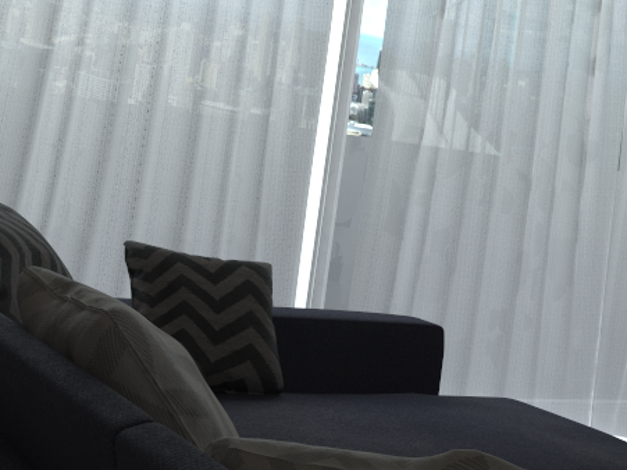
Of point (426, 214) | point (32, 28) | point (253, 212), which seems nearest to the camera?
point (32, 28)

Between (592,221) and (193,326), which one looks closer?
(193,326)

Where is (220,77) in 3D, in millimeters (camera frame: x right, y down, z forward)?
(-303, -512, 4011)

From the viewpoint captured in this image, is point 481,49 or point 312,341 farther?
point 481,49

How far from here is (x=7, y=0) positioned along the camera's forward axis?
3.65 metres

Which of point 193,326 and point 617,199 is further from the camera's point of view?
point 617,199

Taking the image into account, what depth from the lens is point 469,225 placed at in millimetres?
4442

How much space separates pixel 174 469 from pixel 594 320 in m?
3.60

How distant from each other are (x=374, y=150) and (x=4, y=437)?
92.2 inches

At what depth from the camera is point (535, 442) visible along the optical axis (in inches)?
121

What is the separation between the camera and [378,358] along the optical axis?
360 cm

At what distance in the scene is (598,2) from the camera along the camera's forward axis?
4519 millimetres

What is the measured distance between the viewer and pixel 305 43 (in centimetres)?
410

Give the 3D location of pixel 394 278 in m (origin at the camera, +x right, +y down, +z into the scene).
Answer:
(0.28, 0.15, 4.25)

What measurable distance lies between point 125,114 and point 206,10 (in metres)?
0.41

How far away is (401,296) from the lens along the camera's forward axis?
4.34m

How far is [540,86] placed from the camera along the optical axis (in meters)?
4.44

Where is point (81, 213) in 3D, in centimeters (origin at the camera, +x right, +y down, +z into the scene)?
(-70, -7, 382)

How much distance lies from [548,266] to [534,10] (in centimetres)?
96

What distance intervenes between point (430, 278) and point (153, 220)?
102 centimetres

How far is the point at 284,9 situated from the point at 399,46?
1.41 feet

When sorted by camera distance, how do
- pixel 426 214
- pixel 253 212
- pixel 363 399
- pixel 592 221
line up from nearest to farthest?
pixel 363 399 < pixel 253 212 < pixel 426 214 < pixel 592 221

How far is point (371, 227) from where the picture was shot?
4.27 m
